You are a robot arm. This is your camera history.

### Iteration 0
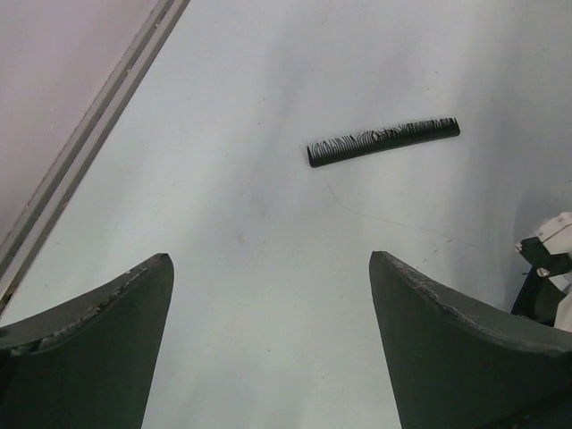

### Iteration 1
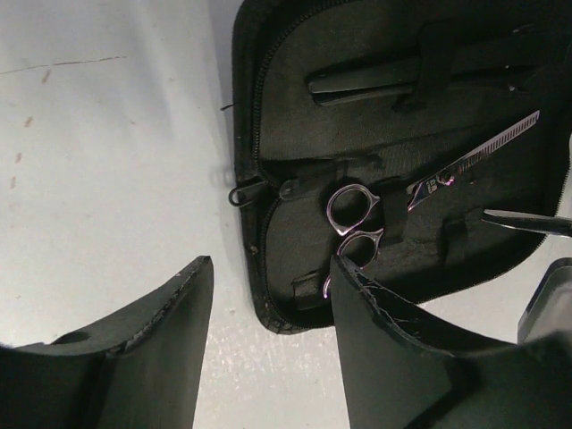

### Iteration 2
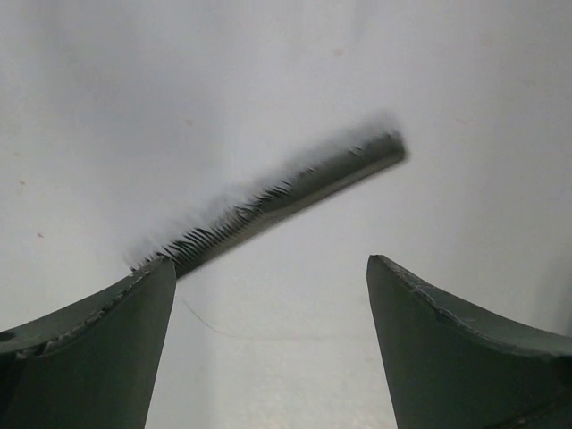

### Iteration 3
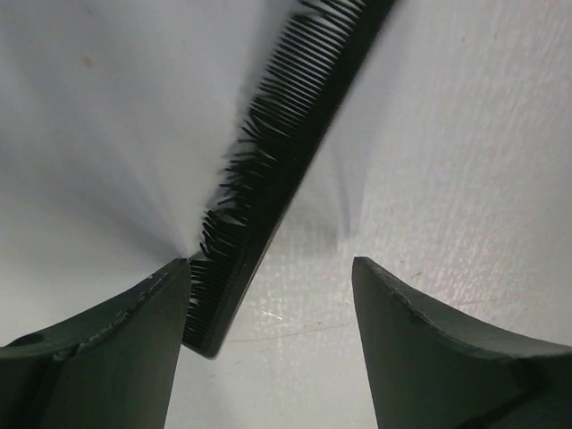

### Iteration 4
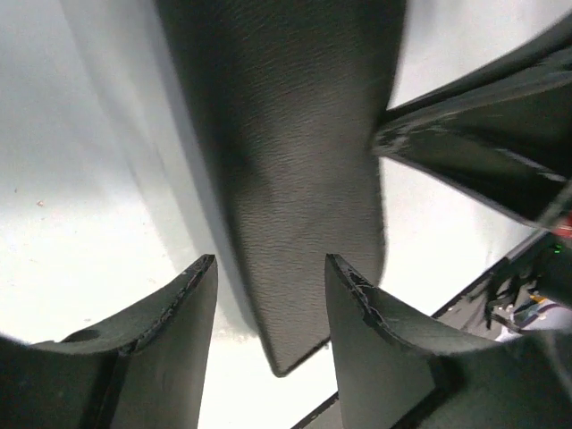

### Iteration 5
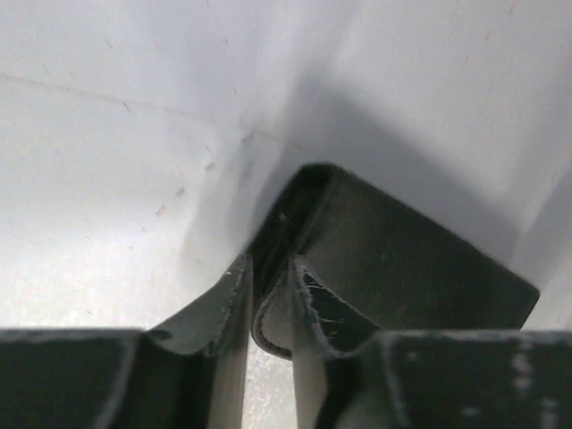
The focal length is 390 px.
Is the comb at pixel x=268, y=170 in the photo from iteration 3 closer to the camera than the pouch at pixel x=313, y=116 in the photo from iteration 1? Yes
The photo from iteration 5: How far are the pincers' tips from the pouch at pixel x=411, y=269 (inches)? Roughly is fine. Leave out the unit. 4
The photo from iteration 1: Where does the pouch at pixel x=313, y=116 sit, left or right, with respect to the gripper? right
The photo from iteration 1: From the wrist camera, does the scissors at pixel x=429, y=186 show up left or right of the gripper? right
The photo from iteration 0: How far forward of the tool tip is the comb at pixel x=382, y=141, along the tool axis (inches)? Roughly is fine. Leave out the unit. 10
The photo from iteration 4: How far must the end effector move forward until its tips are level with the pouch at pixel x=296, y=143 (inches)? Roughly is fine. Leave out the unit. 2
